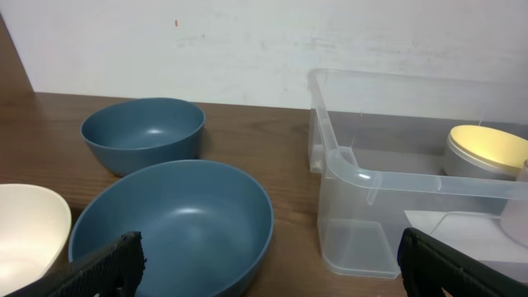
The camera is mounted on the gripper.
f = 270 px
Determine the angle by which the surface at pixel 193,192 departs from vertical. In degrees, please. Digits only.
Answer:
19
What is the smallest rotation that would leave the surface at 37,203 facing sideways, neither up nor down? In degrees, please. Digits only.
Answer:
21
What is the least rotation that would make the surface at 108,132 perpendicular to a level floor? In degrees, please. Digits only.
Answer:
14
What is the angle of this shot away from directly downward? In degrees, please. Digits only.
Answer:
58
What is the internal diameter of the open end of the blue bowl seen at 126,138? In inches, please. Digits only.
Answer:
6.2
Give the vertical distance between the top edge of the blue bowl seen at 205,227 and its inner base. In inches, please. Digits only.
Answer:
2.6
